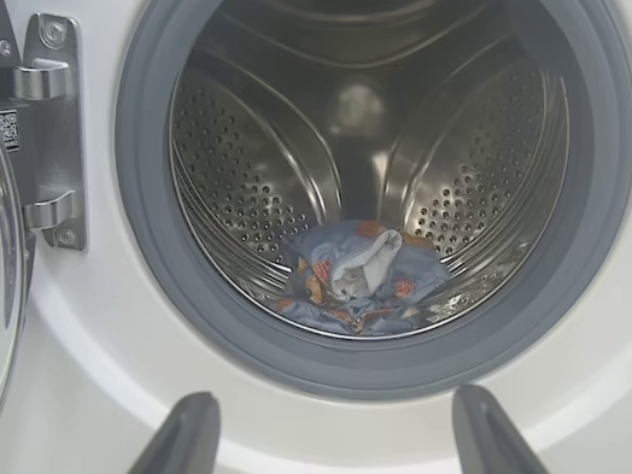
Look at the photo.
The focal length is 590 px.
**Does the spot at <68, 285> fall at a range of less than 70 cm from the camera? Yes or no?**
yes

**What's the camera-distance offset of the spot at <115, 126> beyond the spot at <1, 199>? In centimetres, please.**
15.5

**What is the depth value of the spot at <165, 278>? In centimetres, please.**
40.9

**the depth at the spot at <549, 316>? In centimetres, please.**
41.3

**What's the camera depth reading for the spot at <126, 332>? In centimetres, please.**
42.6

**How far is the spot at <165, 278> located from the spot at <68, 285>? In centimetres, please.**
6.9

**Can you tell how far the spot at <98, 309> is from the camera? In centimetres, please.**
42.0

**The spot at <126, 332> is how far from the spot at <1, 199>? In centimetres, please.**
22.1

